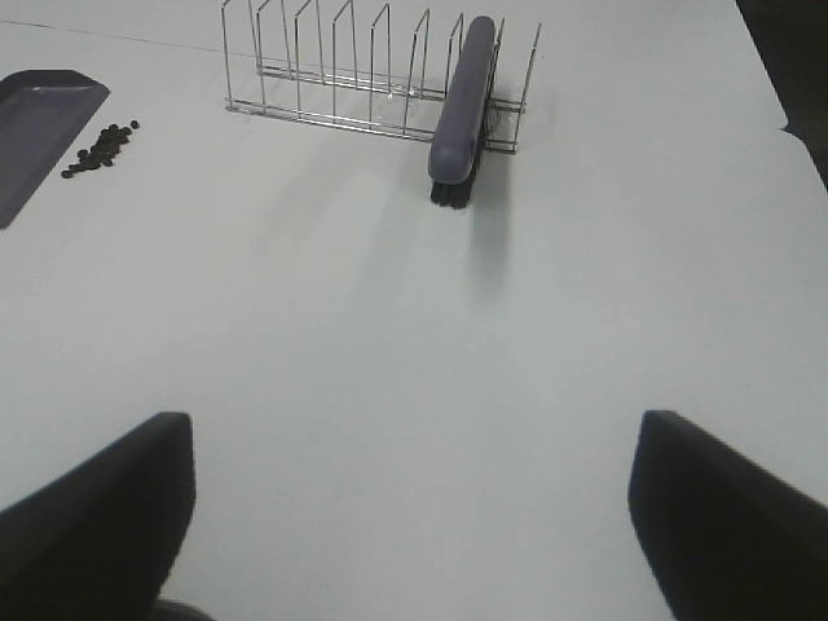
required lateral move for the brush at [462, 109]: Right.
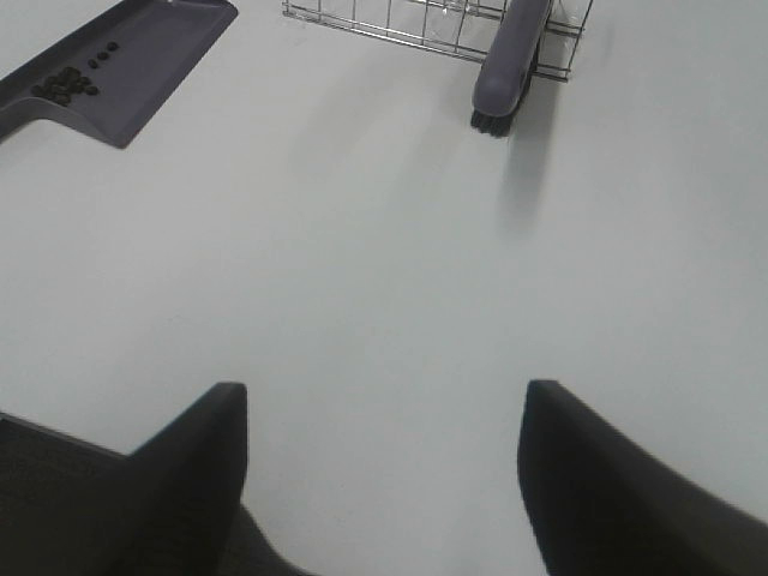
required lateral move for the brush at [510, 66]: Right.
